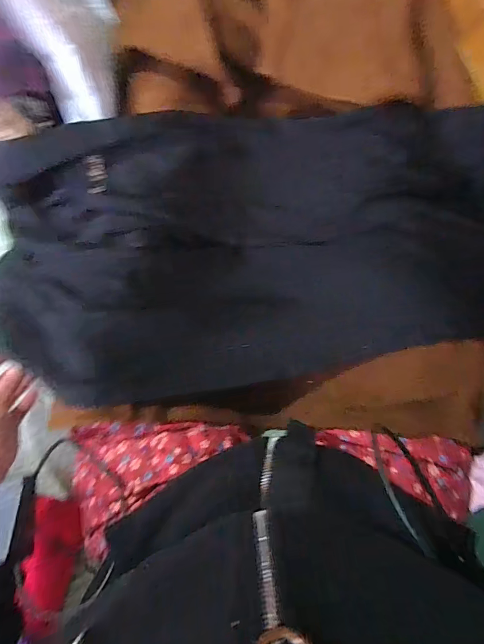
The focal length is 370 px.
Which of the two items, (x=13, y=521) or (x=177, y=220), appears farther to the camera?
(x=177, y=220)

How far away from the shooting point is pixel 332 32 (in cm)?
44.1

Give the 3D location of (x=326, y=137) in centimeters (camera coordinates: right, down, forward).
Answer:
(12.0, -26.2, 48.7)

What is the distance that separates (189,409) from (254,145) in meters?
0.351

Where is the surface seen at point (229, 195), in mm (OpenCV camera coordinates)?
(-14, -169, 475)

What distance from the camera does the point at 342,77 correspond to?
457 mm

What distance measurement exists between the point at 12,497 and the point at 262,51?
0.574 m

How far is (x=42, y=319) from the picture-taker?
0.427 meters

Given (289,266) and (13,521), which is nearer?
(13,521)

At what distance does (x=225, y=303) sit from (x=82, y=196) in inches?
9.43

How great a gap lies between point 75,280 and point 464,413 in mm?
448

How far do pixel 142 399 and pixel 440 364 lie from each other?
0.321m

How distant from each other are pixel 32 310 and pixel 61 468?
0.231m

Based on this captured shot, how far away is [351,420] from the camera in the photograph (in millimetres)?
436

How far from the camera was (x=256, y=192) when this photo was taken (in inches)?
19.03

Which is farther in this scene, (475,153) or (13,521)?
(475,153)

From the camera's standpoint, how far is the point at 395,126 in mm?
466

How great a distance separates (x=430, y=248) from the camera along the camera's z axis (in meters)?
0.426

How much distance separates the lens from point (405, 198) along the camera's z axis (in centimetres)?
47.6

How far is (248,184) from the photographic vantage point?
482mm

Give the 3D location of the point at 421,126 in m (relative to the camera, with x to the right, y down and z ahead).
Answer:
(0.245, -0.267, 0.457)
